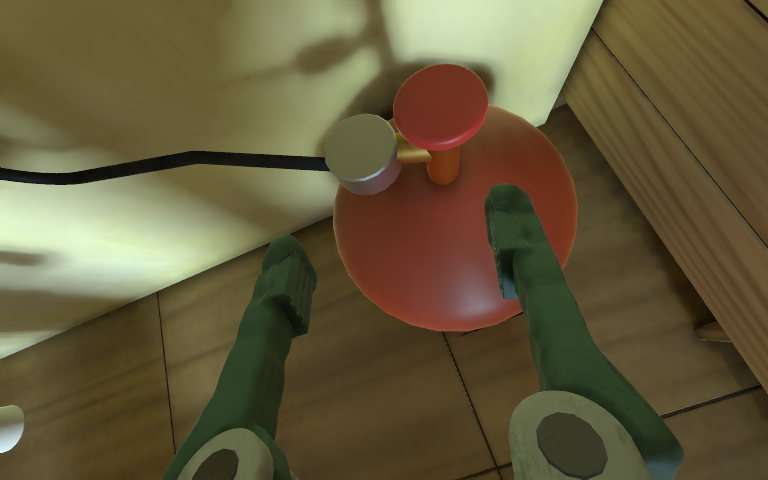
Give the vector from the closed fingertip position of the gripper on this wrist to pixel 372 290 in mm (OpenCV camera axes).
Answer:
(-17, 57, 206)

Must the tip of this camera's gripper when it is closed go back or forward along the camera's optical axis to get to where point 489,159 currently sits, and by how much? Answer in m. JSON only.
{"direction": "forward", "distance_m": 0.147}

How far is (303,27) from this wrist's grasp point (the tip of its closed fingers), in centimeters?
26.7

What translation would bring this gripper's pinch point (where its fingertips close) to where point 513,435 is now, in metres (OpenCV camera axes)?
(0.017, 0.033, -0.085)

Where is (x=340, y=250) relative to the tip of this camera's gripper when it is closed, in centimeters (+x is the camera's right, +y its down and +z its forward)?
(-5.7, 1.3, 23.3)

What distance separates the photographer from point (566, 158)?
0.60 meters

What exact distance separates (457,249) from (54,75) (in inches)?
14.93

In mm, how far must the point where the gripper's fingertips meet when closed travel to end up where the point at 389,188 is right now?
177

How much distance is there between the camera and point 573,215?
0.32 meters

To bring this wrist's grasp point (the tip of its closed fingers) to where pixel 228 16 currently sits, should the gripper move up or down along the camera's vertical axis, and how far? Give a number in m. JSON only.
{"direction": "up", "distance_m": 0.192}

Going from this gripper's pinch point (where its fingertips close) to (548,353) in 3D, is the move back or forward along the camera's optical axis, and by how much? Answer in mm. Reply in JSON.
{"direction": "back", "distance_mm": 72}

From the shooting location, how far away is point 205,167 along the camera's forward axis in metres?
0.41

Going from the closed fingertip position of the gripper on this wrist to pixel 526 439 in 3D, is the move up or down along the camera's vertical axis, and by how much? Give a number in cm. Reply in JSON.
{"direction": "down", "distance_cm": 3.2}

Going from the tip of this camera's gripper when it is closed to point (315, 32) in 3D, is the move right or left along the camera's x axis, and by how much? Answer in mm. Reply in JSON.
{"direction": "left", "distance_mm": 72}

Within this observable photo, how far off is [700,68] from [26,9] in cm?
58.8

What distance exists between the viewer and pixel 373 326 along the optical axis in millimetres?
597

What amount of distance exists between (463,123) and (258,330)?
0.16 meters

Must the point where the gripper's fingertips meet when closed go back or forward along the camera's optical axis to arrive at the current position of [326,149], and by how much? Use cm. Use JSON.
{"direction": "forward", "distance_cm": 10.7}

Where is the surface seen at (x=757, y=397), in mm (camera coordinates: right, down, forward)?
(557, 235, 450)

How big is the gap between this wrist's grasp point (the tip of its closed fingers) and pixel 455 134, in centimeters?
8.8
